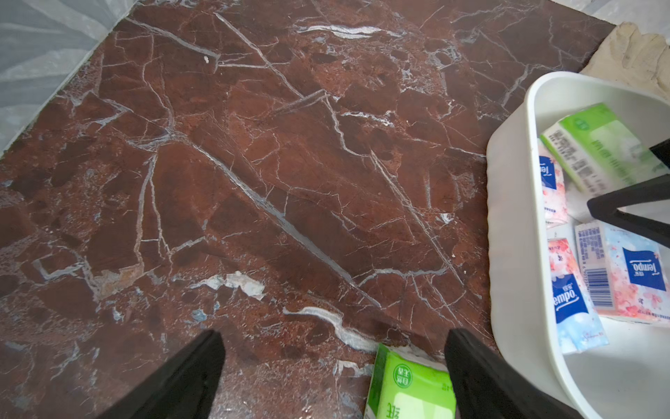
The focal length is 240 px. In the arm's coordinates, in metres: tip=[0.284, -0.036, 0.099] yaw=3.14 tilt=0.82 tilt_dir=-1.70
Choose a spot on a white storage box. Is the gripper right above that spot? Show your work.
White storage box: pixel (608, 373)
Where the gripper would land: (317, 320)
Error right in the image ≈ 0.238 m
Error up in the image ≈ -0.041 m
Image right, in the arm's axes = (cos(yaw), sin(yaw)) = (cos(3.14), sin(3.14)) = (-1.000, 0.002)
Image up, in the arm's axes = (-sin(yaw), cos(yaw)) = (-0.002, -1.000)
Move = error right × image right + error up × image up = 0.238 × (-1.000, 0.002) + (-0.041) × (-0.002, -1.000) = (-0.238, 0.041) m
Target = tip + move = (0.284, -0.036) + (-0.238, 0.041) = (0.046, 0.005) m
Distance to move = √((-0.238)² + 0.041²) = 0.242 m
Lined up (within 0.02 m)? 0.242 ≥ 0.02, so no
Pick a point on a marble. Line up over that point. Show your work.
Marble: pixel (243, 184)
Where the gripper would land: (317, 320)
Error right in the image ≈ -0.067 m
Error up in the image ≈ 0.103 m
Image right, in the arm's axes = (cos(yaw), sin(yaw)) = (cos(3.14), sin(3.14)) = (-1.000, 0.002)
Image up, in the arm's axes = (-sin(yaw), cos(yaw)) = (-0.002, -1.000)
Move = error right × image right + error up × image up = -0.067 × (-1.000, 0.002) + 0.103 × (-0.002, -1.000) = (0.067, -0.103) m
Target = tip + move = (0.284, -0.036) + (0.067, -0.103) = (0.351, -0.139) m
Distance to move = √(0.067² + (-0.103)²) = 0.123 m
Lined up already (within 0.02 m)? 0.123 ≥ 0.02, so no
